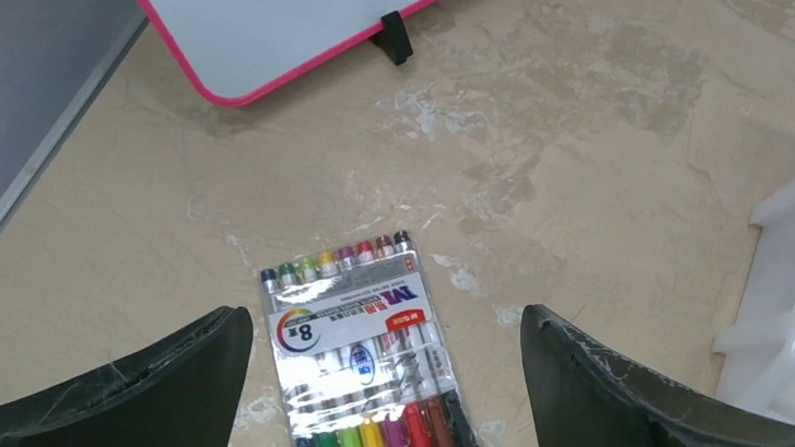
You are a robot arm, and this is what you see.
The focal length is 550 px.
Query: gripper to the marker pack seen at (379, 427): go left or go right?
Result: left
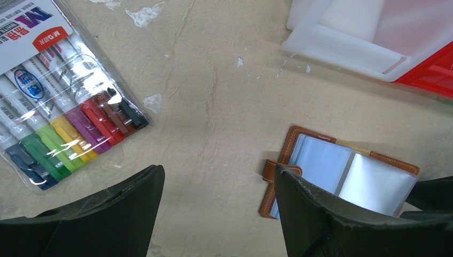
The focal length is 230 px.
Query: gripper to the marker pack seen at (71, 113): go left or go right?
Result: left
